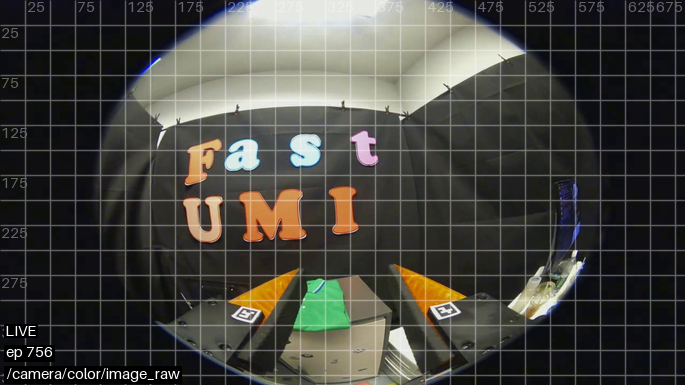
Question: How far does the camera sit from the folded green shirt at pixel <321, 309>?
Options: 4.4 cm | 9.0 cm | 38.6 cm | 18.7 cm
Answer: 38.6 cm

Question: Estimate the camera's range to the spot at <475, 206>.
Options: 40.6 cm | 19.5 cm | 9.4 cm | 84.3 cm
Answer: 84.3 cm

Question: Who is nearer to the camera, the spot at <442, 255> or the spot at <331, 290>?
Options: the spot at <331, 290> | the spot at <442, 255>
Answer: the spot at <331, 290>

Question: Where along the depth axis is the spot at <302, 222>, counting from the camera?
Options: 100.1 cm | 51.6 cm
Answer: 100.1 cm

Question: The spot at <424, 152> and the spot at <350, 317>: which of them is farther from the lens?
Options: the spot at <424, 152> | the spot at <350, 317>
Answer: the spot at <424, 152>

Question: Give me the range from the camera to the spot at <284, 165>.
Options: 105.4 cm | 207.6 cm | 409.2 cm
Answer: 105.4 cm

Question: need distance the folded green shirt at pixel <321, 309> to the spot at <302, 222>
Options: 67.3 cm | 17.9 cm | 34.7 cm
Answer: 67.3 cm

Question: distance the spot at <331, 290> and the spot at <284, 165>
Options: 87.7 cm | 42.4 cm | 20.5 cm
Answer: 87.7 cm

